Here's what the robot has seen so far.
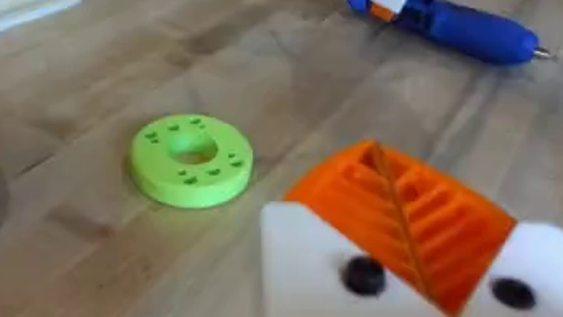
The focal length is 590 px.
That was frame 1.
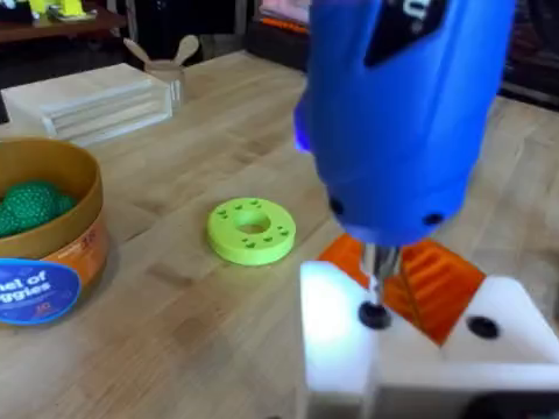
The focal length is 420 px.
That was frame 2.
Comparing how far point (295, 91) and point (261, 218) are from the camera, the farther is point (295, 91).
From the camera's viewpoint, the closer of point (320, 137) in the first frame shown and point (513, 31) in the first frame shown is point (320, 137) in the first frame shown.
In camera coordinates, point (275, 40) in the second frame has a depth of 85.7 centimeters.
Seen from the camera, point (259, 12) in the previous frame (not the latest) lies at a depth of 65.6 centimeters.
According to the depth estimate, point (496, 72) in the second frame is 11.7 centimeters from the camera.
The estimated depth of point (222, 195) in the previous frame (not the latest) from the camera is 39.9 centimeters.
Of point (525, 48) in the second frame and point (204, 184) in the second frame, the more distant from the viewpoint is point (525, 48) in the second frame.
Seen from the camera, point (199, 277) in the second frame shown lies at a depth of 38.2 centimeters.
